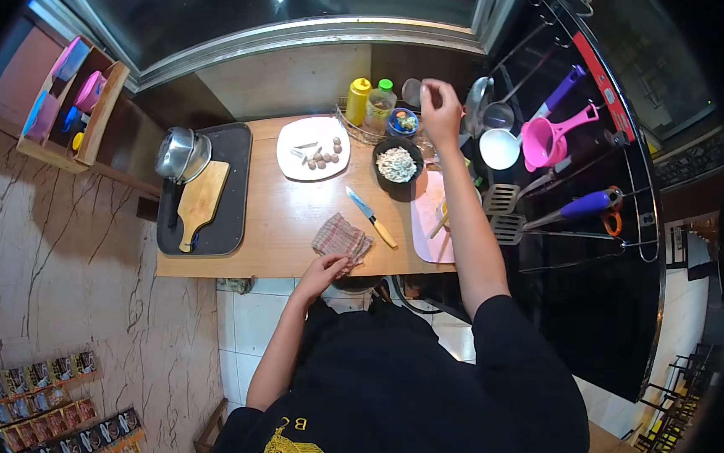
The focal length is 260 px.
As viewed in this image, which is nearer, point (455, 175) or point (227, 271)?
point (455, 175)

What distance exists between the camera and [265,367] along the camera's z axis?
1.227 ft

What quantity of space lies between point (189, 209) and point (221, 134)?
0.932 ft

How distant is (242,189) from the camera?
2.367 ft

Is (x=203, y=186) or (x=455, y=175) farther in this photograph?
(x=203, y=186)

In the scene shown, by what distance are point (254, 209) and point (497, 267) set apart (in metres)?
0.651

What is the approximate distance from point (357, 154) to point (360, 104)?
164 millimetres

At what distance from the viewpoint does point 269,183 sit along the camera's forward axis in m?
0.735

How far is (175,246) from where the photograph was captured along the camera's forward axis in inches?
26.38

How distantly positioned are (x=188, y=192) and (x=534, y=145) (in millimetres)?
920

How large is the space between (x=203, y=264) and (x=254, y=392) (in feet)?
1.572

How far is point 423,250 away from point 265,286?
3.312ft

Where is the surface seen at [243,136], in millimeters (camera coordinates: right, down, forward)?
(-386, -308, 757)

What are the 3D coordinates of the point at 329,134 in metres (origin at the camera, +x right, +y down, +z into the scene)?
(-0.099, -0.291, 0.773)

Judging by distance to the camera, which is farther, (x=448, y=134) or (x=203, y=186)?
(x=203, y=186)

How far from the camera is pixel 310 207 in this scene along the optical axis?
740 millimetres

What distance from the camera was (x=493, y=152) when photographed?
49.1cm

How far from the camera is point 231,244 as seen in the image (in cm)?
69.3

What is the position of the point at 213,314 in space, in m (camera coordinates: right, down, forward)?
(-0.885, 0.518, 1.293)

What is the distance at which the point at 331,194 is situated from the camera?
2.467 feet

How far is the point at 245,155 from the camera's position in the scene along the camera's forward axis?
0.746 m
